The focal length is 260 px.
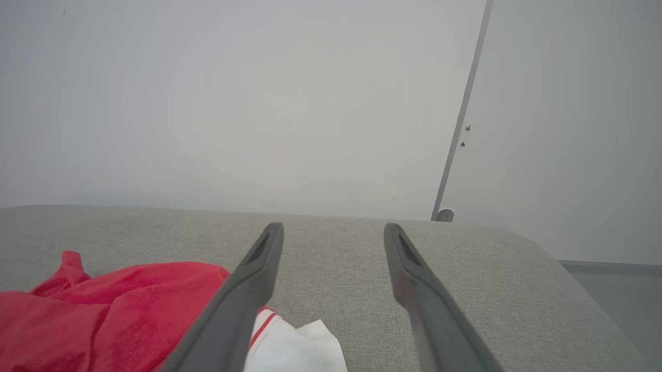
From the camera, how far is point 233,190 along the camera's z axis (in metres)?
0.62

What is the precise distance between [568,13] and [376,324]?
657 millimetres

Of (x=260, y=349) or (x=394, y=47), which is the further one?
(x=394, y=47)

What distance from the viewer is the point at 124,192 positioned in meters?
0.64

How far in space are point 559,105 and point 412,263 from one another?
0.69 metres

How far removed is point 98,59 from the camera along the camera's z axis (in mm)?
499

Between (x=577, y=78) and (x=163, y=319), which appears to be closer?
(x=163, y=319)

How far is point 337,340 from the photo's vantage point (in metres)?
0.25

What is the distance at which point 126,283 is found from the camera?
250 mm

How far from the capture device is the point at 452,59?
18.49 inches

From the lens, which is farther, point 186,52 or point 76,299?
point 186,52

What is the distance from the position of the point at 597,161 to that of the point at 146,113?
105.1 cm

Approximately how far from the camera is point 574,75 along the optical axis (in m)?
0.52

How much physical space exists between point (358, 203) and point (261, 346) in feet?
1.42

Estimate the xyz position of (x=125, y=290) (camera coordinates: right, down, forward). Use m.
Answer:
(-0.200, 0.101, 0.244)

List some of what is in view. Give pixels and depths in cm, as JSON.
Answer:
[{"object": "garment", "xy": [103, 309], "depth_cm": 22.2}]

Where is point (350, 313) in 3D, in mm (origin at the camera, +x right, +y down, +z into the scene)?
(21, 138, 278)

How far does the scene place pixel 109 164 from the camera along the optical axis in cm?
60.9
